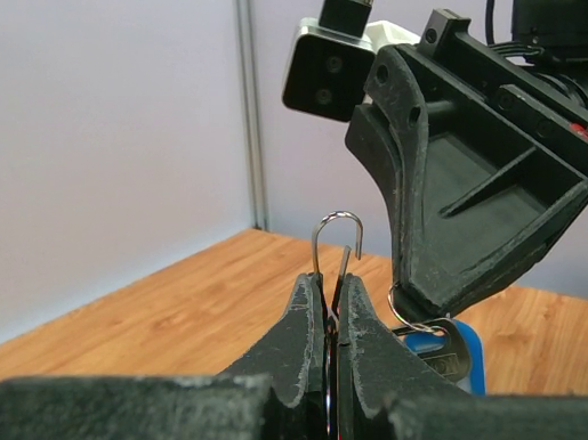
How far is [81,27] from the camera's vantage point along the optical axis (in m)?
0.751

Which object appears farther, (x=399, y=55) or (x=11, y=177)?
(x=11, y=177)

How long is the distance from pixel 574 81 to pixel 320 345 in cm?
20.7

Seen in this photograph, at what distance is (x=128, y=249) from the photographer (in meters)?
0.870

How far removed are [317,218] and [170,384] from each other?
3.329ft

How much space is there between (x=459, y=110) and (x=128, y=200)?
75.2 centimetres

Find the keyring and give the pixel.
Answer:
(457, 351)

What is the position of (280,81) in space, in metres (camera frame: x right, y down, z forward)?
(-0.025, -0.278, 1.002)

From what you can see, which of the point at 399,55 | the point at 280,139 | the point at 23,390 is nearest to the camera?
the point at 23,390

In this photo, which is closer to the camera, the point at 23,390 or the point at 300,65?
the point at 23,390

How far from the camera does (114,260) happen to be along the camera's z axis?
2.793 ft

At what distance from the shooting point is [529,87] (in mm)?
182

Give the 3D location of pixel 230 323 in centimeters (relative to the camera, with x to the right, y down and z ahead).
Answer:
(-9.0, 14.8, 71.2)

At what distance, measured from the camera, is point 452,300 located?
0.132 metres

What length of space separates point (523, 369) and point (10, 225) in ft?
2.300

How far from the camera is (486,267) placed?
14.1 centimetres

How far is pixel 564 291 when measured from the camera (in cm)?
78.7

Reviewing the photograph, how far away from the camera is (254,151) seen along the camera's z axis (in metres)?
1.076
